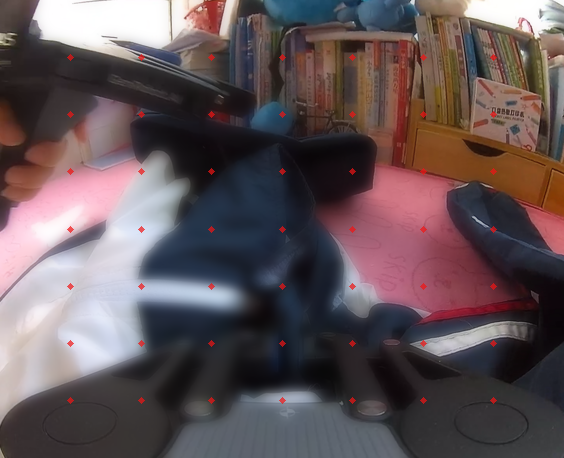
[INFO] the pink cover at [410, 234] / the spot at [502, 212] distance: 124 millimetres
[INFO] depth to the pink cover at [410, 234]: 283 millimetres
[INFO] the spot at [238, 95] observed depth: 157 millimetres
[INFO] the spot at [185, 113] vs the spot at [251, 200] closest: The spot at [185, 113]
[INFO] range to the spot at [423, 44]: 405 millimetres
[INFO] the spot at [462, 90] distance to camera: 403 millimetres
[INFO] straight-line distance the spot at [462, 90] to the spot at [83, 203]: 664 millimetres
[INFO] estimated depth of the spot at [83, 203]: 398 millimetres
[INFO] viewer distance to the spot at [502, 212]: 269 millimetres
